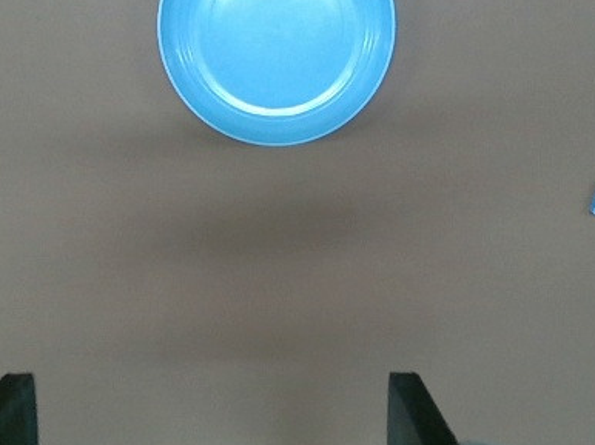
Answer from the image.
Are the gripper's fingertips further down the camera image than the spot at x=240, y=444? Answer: No.
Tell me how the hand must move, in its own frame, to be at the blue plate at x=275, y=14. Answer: Right by 3.0 cm; up by 15.6 cm; forward by 36.1 cm.
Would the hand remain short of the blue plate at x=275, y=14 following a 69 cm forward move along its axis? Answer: No.
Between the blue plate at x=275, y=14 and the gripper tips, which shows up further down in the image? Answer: The gripper tips.
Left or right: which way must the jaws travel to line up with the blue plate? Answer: right
